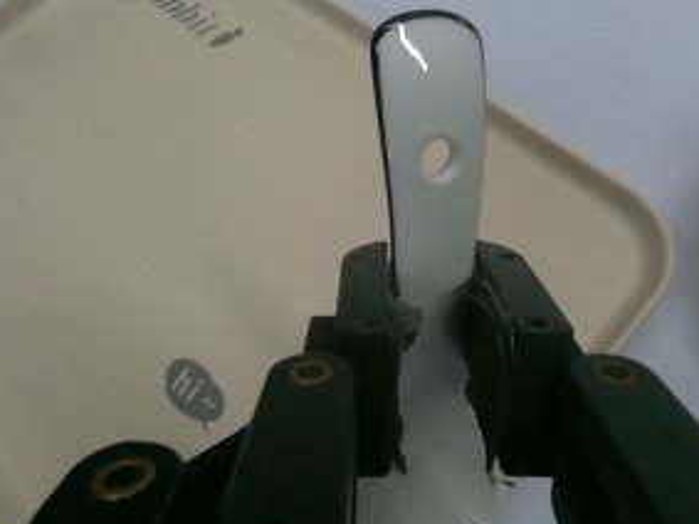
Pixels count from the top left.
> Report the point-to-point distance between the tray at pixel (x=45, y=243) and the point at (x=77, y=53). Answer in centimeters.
12.3
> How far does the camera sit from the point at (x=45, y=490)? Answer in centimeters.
22.3
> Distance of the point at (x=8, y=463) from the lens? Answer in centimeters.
23.0
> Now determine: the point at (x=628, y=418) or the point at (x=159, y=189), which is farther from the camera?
point at (x=159, y=189)
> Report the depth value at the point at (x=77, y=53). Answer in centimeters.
32.0
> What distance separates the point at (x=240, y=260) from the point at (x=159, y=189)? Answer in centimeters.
6.2
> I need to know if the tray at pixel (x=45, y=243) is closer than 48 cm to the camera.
Yes
